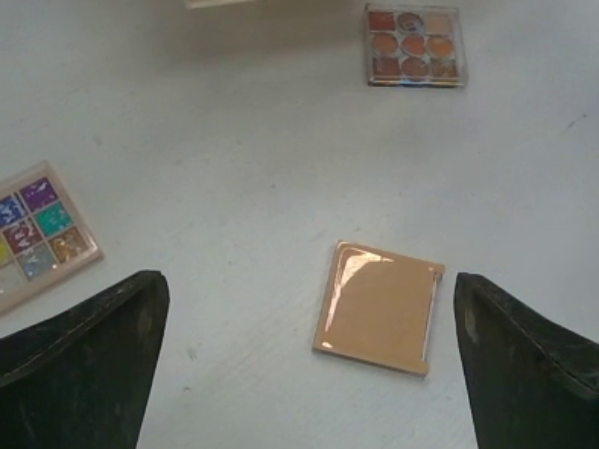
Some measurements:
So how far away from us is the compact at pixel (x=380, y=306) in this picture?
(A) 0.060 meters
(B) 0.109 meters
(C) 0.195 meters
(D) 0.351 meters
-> (D)
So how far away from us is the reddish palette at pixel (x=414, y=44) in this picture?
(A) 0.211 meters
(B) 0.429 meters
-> (B)
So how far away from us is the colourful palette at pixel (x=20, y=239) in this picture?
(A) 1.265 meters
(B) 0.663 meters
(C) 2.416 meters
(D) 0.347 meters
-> (D)
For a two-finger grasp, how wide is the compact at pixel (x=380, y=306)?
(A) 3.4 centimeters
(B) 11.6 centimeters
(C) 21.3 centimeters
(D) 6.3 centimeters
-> (D)
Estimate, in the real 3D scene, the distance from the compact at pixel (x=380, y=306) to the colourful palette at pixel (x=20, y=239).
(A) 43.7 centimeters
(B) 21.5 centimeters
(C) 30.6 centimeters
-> (B)
